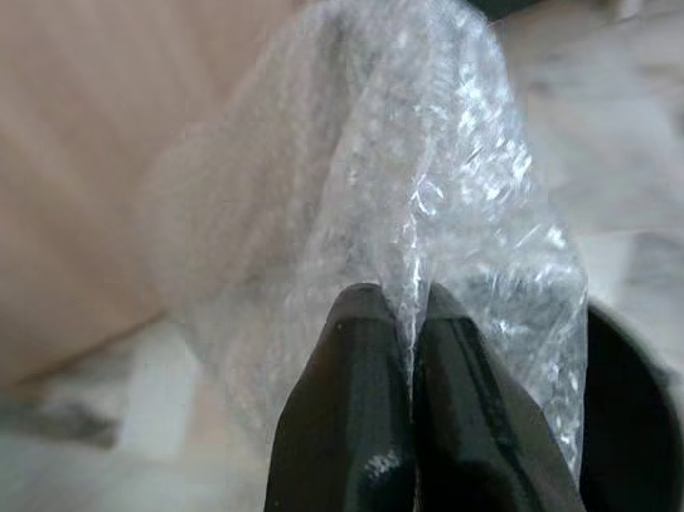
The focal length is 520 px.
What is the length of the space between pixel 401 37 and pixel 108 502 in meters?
0.855

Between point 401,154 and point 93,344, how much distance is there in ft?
2.573

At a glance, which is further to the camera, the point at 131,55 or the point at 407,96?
the point at 131,55

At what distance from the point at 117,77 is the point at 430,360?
45.7cm

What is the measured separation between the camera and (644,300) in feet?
2.603

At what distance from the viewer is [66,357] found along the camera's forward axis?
782mm

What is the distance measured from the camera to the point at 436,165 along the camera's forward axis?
4.45 inches

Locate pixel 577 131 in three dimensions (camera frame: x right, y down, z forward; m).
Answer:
(0.439, -0.233, 0.951)

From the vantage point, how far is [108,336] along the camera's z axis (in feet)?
2.547

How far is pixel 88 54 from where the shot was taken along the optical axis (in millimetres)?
418

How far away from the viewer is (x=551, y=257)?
0.401ft

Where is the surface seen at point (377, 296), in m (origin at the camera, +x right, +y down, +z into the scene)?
(0.005, 0.006, 0.081)

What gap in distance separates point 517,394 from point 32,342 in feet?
2.686

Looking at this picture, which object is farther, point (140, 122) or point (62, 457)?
point (62, 457)

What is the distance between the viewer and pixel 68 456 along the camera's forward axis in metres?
0.799

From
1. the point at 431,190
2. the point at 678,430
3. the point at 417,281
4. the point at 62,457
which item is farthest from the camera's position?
the point at 62,457

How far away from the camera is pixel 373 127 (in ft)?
0.406

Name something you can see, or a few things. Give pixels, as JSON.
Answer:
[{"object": "bin", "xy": [635, 425]}]
